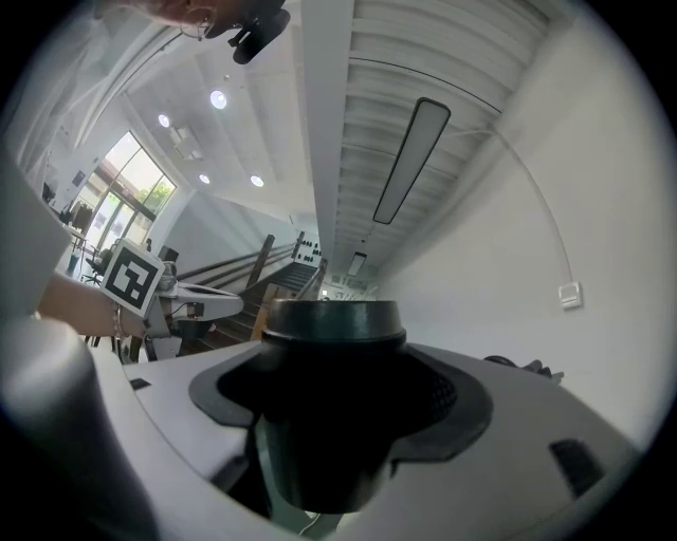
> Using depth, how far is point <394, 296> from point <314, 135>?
232.1 cm.
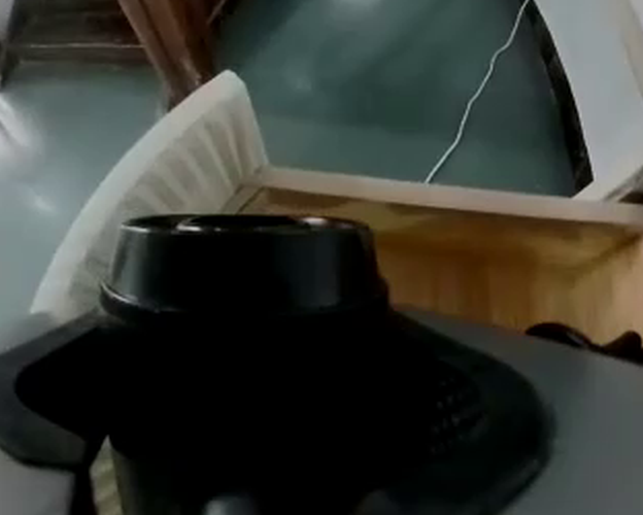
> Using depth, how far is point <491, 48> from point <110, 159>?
157.4 cm.
